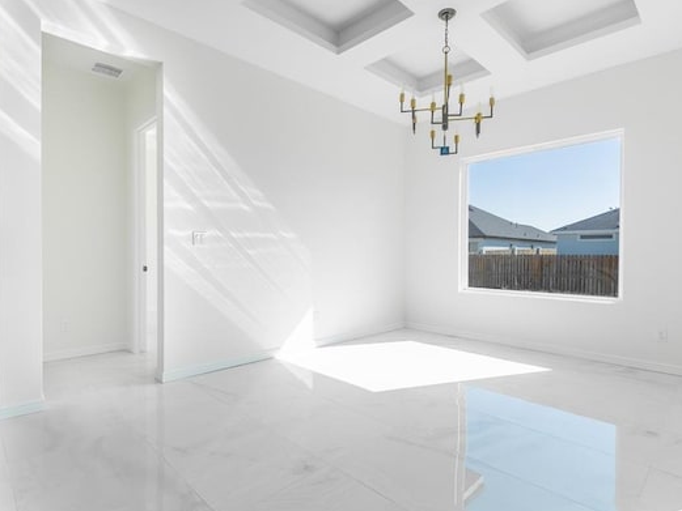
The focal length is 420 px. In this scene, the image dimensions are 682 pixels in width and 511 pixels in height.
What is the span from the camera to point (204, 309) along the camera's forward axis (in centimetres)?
370

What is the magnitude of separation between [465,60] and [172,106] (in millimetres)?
2904

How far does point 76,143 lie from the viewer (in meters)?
4.22

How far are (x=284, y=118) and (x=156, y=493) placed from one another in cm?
350

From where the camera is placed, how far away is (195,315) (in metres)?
3.64

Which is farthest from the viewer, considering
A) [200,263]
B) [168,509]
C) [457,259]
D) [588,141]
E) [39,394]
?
[457,259]

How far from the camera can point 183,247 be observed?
3545 mm

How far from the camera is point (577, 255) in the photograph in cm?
453

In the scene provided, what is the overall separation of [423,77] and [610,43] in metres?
1.82

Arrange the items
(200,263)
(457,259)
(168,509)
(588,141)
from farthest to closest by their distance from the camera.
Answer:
(457,259) > (588,141) > (200,263) > (168,509)

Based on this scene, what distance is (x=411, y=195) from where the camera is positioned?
583 cm

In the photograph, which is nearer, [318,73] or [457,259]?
[318,73]

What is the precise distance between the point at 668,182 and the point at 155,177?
4.99m

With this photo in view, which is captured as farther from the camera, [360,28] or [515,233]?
[515,233]

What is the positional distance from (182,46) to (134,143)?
4.42ft

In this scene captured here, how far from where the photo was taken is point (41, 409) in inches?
111

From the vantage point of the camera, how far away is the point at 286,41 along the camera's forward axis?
366 cm

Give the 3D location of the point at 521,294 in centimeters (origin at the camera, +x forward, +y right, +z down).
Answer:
(483, 207, 45)

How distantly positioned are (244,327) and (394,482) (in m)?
2.36

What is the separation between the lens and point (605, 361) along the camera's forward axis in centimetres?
411

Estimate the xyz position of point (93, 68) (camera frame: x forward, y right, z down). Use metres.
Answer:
(4.06, -2.37, -1.79)

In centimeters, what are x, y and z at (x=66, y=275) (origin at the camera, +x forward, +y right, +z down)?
(415, -269, 19)

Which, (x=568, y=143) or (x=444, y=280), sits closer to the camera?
(x=568, y=143)
